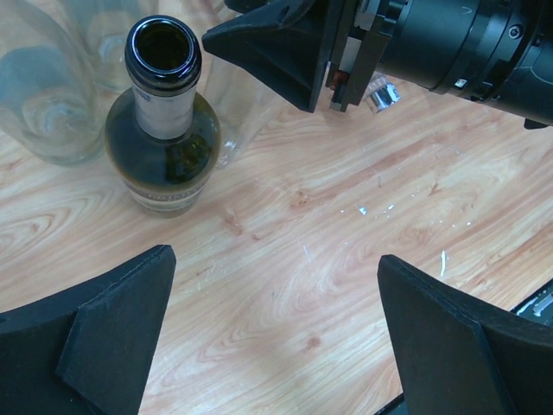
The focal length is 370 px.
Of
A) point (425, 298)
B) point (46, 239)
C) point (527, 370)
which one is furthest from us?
point (46, 239)

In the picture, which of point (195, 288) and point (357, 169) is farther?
point (357, 169)

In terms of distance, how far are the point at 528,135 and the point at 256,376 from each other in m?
0.53

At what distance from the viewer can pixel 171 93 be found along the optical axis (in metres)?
0.15

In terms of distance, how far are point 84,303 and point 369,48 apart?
14.7 cm

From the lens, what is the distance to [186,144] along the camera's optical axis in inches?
8.73

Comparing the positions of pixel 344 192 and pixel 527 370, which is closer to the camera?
pixel 527 370

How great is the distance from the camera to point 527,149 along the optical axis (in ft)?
1.86

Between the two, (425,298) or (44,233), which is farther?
(44,233)

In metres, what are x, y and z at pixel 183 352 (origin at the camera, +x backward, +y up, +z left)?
(-0.398, -0.156, 0.100)

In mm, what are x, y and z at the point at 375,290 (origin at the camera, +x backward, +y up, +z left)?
(-469, -104, -125)

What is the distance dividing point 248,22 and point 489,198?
47.7 cm

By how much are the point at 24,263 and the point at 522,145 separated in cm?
67.5

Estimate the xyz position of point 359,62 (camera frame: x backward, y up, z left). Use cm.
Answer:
(-17.4, 6.7, -3.8)

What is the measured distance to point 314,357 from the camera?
1.433 ft

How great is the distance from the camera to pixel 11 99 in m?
0.24

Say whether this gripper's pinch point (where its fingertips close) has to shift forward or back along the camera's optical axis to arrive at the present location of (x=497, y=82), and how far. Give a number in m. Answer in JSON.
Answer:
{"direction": "forward", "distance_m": 0.022}

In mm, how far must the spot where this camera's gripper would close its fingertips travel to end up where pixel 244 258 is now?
285

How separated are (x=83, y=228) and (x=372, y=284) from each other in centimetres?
34.1

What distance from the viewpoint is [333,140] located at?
479 millimetres

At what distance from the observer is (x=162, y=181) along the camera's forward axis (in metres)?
0.23

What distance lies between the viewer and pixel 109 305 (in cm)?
9.4

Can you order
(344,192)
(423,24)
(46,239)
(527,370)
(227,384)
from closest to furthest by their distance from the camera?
(527,370) → (423,24) → (46,239) → (227,384) → (344,192)

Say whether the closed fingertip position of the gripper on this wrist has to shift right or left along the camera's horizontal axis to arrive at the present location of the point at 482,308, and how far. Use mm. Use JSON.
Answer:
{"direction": "right", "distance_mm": 52}

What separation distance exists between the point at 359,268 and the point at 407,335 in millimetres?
358

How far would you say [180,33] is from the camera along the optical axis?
0.462 ft

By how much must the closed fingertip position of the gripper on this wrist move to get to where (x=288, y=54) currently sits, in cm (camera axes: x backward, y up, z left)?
(-5.5, 10.4, -0.7)
